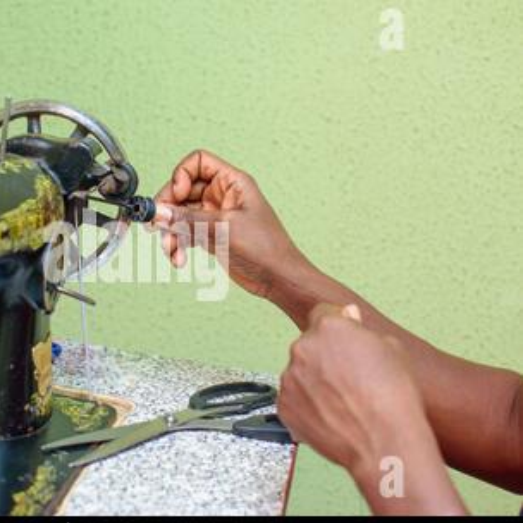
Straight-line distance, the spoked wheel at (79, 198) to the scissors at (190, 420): 17.0 cm.
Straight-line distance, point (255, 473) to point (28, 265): 19.9 cm.
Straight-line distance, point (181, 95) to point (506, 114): 28.7 cm.
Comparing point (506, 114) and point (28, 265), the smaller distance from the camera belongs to point (28, 265).
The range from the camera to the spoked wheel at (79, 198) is 90.4 cm.
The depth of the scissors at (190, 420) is 90.4 cm.
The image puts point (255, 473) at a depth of 85.6 cm.
